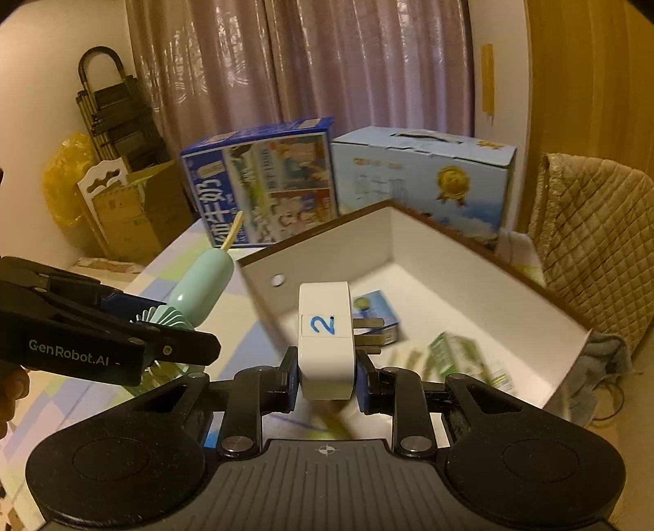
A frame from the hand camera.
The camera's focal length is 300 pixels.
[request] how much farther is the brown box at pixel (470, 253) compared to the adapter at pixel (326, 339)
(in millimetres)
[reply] approximately 214 mm
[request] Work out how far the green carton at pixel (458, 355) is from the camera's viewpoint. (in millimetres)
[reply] approximately 295 mm
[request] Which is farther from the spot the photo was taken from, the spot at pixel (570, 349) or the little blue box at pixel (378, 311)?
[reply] the little blue box at pixel (378, 311)
